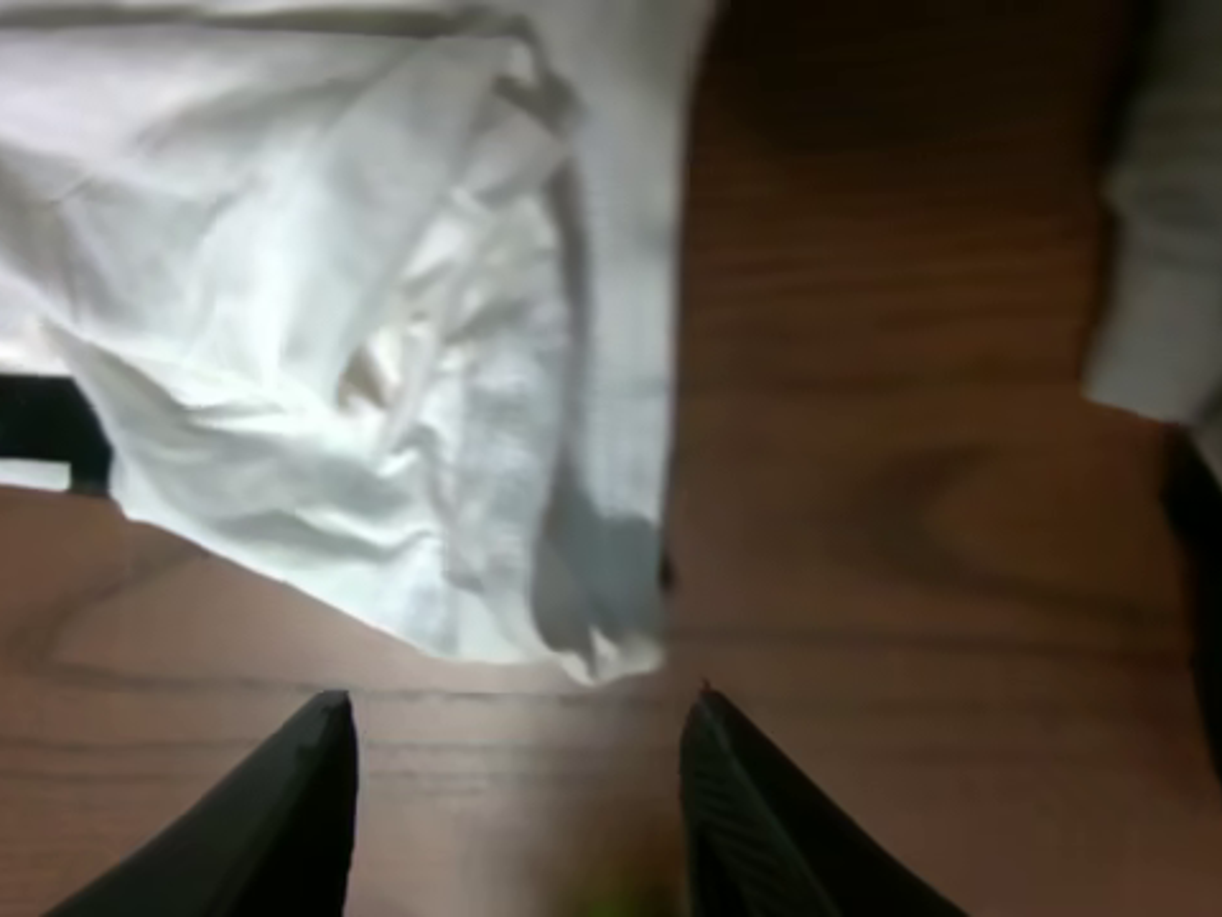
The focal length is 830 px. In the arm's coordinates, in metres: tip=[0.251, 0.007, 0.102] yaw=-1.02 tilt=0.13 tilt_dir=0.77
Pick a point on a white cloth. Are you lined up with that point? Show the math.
White cloth: at (304, 225)
Where the gripper would land: (534, 465)
Error right in the image ≈ -0.048 m
Error up in the image ≈ 0.056 m
Image right, in the arm's axes = (cos(yaw), sin(yaw)) = (cos(-1.02), sin(-1.02)) = (0.523, -0.852)
Image up, in the arm's axes = (-sin(yaw), cos(yaw)) = (0.852, 0.523)
Move = error right × image right + error up × image up = -0.048 × (0.523, -0.852) + 0.056 × (0.852, 0.523) = (0.023, 0.070) m
New position = tip + move = (0.251, 0.007) + (0.023, 0.070) = (0.274, 0.077) m
Distance to move = √(0.023² + 0.070²) = 0.074 m
Lined up (within 0.02 m)? 0.074 ≥ 0.02, so no
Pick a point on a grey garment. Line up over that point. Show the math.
Grey garment: at (1220, 334)
Where the gripper would land: (534, 465)
Error right in the image ≈ 0.140 m
Error up in the image ≈ 0.036 m
Image right, in the arm's axes = (cos(yaw), sin(yaw)) = (cos(-1.02), sin(-1.02)) = (0.523, -0.852)
Image up, in the arm's axes = (-sin(yaw), cos(yaw)) = (0.852, 0.523)
Move = error right × image right + error up × image up = 0.140 × (0.523, -0.852) + 0.036 × (0.852, 0.523) = (0.104, -0.100) m
New position = tip + move = (0.251, 0.007) + (0.104, -0.100) = (0.355, -0.093) m
Distance to move = √(0.104² + (-0.100)²) = 0.144 m
Already lined up (within 0.02 m)? 0.144 ≥ 0.02, so no
